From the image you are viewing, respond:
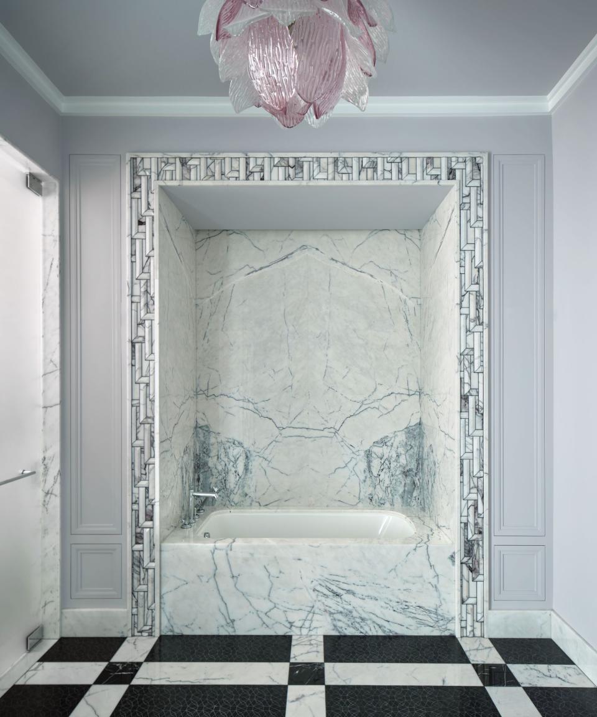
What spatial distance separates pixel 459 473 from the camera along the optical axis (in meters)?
2.88

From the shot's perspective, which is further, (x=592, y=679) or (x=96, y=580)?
(x=96, y=580)

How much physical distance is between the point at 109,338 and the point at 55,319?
0.28m

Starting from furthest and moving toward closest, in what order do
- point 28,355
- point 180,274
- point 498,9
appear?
1. point 180,274
2. point 28,355
3. point 498,9

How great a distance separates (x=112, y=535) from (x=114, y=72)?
2.28m

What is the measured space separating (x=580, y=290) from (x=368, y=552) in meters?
1.63

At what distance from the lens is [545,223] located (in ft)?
9.50

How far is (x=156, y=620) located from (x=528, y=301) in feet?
8.21

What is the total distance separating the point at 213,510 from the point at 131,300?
4.70ft

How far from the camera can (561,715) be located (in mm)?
2201

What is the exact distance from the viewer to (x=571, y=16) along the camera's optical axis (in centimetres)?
224

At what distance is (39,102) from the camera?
8.87ft

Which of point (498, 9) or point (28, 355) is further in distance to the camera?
point (28, 355)

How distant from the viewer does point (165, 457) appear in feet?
9.80

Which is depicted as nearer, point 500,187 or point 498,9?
point 498,9

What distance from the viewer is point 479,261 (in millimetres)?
2896

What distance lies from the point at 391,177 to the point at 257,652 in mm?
2442

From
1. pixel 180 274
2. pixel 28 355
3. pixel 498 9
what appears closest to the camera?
pixel 498 9

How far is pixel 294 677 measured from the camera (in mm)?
2463

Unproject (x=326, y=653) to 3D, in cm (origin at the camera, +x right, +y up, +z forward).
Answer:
(13, -140, 268)

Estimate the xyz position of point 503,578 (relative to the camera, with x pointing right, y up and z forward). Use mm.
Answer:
(1046, -1123, 2873)

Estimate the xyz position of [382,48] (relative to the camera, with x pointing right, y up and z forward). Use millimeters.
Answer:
(258, 956, 1734)

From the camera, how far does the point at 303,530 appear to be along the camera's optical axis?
3.50 m
